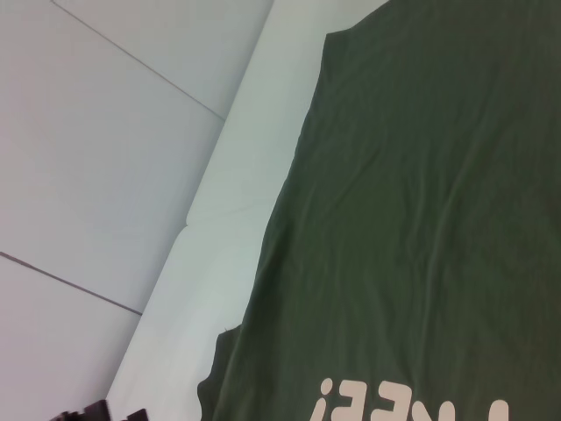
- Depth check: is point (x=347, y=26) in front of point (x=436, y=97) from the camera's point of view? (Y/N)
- N.
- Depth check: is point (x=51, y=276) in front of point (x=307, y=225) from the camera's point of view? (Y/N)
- N.
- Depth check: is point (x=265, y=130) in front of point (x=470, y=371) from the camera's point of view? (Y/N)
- N.
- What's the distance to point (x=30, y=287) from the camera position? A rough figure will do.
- 79 centimeters.
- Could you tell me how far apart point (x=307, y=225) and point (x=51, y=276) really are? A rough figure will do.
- 46 centimeters.
